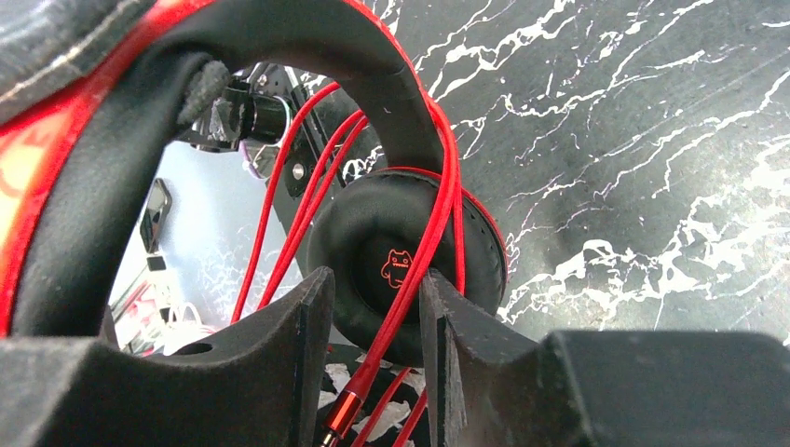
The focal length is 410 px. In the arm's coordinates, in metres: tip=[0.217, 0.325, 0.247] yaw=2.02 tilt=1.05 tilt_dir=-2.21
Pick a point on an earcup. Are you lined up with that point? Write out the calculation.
Earcup: at (369, 228)
Spot straight below the gripper: (558, 250)
Error right in the image ≈ -0.017 m
Error up in the image ≈ 0.017 m
Image right, in the arm's axes = (cos(yaw), sin(yaw)) = (cos(2.02), sin(2.02)) = (-0.434, 0.901)
Image up, in the arm's axes = (-sin(yaw), cos(yaw)) = (-0.901, -0.434)
Move = error right × image right + error up × image up = -0.017 × (-0.434, 0.901) + 0.017 × (-0.901, -0.434) = (-0.008, -0.023) m
New position = tip + move = (0.217, 0.325) + (-0.008, -0.023) = (0.209, 0.302) m
Length of the move = √((-0.008)² + (-0.023)²) = 0.024 m
Lined up (within 0.02 m)? 0.024 ≥ 0.02, so no
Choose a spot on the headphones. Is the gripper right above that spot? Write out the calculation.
Headphones: at (86, 132)
Spot straight below the gripper: (558, 250)
Error right in the image ≈ 0.032 m (as if seen from straight overhead; perspective puts the point's pixel left of the landing spot)
Error up in the image ≈ 0.030 m
Image right, in the arm's axes = (cos(yaw), sin(yaw)) = (cos(2.02), sin(2.02)) = (-0.434, 0.901)
Image up, in the arm's axes = (-sin(yaw), cos(yaw)) = (-0.901, -0.434)
Move = error right × image right + error up × image up = 0.032 × (-0.434, 0.901) + 0.030 × (-0.901, -0.434) = (-0.041, 0.016) m
New position = tip + move = (0.217, 0.325) + (-0.041, 0.016) = (0.176, 0.341) m
Length of the move = √((-0.041)² + 0.016²) = 0.044 m
Lined up (within 0.02 m)? 0.044 ≥ 0.02, so no
